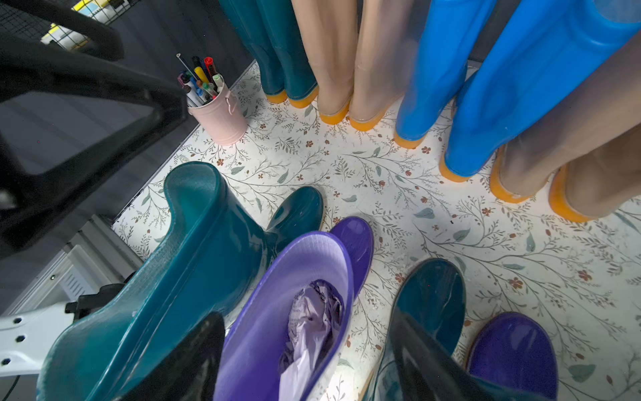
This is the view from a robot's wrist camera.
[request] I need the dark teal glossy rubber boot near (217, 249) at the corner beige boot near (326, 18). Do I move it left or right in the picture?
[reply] Right
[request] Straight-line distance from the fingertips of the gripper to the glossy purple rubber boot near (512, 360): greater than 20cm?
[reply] Yes
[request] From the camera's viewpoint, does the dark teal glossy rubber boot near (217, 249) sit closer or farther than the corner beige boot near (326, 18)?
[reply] Closer
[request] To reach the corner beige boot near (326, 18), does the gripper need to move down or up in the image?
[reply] Up
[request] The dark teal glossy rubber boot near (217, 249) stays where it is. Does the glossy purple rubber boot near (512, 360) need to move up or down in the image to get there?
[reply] Up
